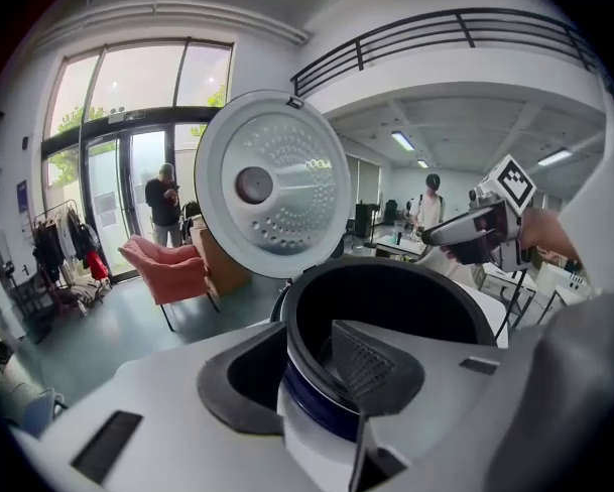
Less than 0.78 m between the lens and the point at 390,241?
No.
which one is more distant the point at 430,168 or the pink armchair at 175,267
point at 430,168
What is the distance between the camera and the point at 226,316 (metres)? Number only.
1.286
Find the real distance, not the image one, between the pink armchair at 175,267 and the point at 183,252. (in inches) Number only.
19.7
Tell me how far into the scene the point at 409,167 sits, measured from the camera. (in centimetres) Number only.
456.2
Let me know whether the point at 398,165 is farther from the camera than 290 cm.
Yes.
